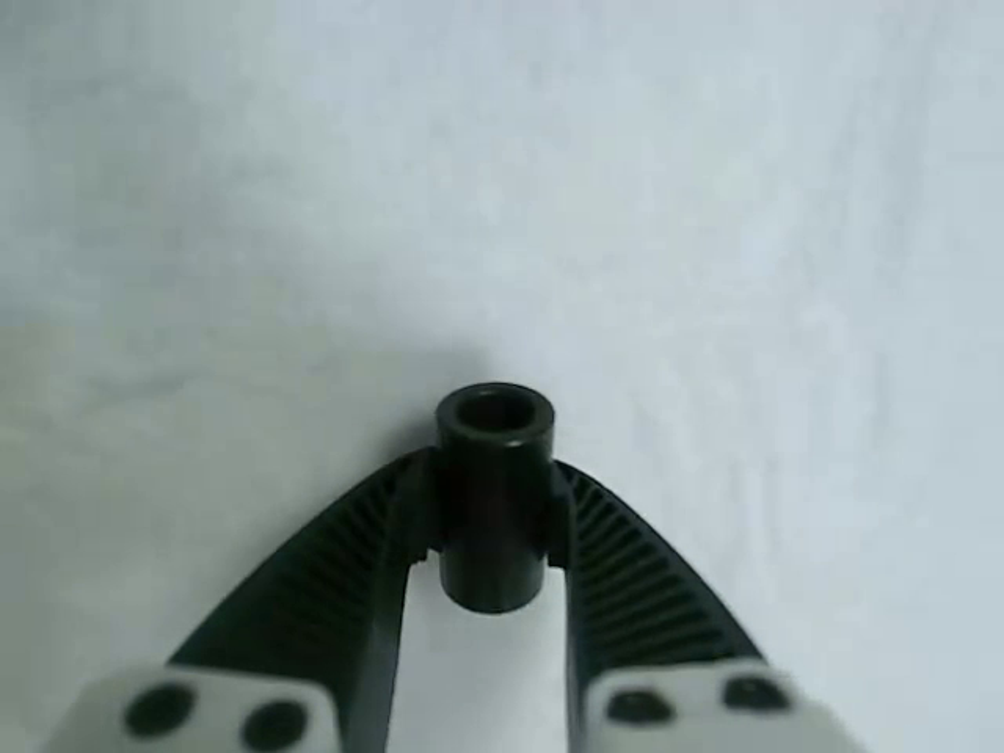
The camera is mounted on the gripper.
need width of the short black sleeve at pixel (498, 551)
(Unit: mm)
23 millimetres.

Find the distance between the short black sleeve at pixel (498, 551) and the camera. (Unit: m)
0.117 metres.

